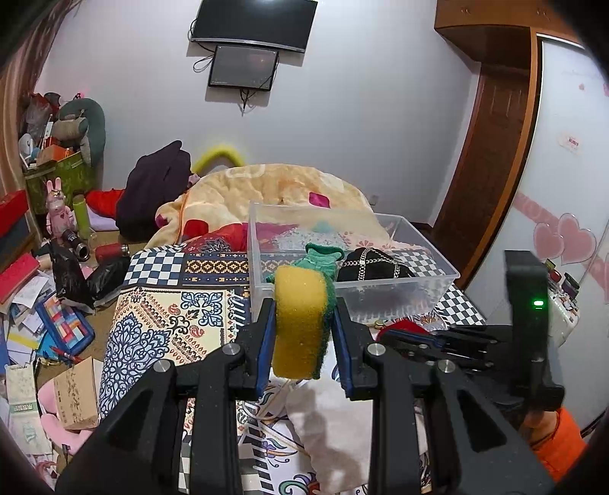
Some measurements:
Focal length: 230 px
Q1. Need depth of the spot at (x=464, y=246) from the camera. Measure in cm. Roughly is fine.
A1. 186 cm.

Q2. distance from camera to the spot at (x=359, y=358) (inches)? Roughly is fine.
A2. 3 in.

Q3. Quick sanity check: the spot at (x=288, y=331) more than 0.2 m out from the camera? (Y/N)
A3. N.

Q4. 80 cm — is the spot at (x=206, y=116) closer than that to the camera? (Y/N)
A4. N.

